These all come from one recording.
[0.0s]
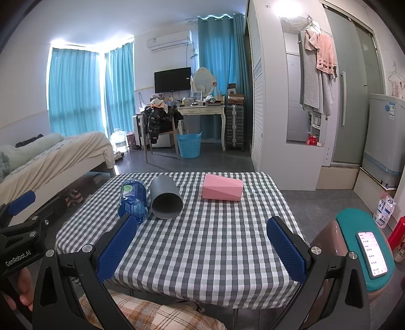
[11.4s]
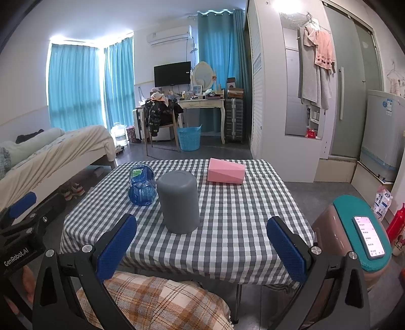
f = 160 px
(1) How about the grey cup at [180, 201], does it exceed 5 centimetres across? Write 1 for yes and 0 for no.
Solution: 1
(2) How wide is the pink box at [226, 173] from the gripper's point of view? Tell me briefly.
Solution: Close to 5.9 centimetres.
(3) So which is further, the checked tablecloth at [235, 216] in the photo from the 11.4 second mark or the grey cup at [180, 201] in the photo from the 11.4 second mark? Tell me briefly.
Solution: The checked tablecloth is deeper.
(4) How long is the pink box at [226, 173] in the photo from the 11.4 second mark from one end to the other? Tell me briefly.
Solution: It comes to about 9.7 centimetres.
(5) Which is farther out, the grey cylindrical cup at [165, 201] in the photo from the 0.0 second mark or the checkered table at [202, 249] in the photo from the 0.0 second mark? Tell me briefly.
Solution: I'd go with the grey cylindrical cup.
